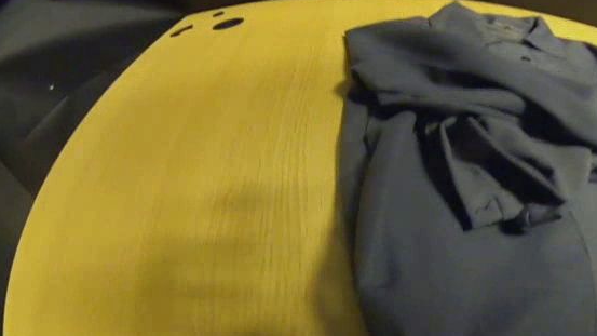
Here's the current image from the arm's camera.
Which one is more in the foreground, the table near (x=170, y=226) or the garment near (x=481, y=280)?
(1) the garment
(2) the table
1

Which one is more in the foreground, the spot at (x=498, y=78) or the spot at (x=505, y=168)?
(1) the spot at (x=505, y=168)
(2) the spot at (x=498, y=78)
1

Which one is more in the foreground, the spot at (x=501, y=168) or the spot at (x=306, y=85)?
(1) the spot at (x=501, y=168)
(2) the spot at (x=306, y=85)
1

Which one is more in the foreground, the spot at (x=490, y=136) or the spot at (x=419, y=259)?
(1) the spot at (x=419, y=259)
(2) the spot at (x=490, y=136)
1

